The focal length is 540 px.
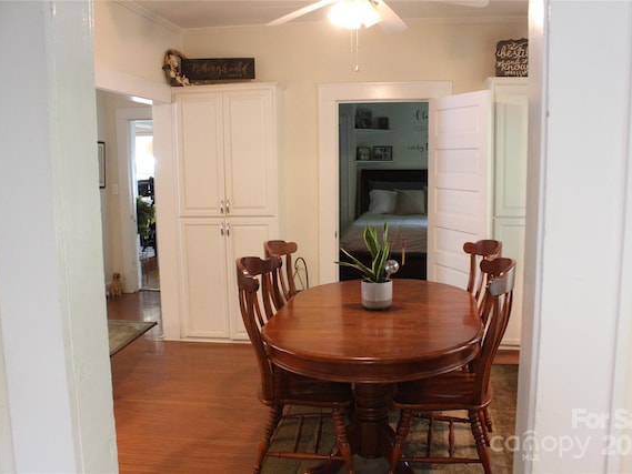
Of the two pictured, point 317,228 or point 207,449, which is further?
point 317,228

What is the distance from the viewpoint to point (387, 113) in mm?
8098

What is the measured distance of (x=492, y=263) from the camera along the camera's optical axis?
2373 mm

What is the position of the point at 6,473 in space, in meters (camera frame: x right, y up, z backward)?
(-0.52, -0.40, -0.91)

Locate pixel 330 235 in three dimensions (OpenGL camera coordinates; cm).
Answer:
(12, 1, -453)

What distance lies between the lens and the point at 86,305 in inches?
35.7

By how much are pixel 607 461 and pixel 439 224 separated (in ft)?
11.6

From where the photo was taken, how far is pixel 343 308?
2570 millimetres

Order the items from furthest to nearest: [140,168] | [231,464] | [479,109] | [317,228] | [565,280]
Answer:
[140,168], [317,228], [479,109], [231,464], [565,280]

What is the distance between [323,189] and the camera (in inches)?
177

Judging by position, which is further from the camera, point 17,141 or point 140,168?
point 140,168

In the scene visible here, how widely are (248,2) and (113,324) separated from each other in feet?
9.66

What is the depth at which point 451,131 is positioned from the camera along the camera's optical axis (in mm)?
4066

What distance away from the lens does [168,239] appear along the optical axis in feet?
14.7

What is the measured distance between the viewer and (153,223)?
7555mm

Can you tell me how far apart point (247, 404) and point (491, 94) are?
2.69 metres

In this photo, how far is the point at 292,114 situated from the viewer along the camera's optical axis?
4484mm

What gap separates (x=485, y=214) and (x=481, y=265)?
4.75ft

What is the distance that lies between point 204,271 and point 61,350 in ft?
11.9

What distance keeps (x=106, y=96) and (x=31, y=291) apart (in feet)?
19.0

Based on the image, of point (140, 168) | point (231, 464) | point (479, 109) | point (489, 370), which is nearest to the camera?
point (489, 370)

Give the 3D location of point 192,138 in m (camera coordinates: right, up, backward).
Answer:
(-0.99, 0.79, -4.32)

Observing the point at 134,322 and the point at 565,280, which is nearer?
the point at 565,280
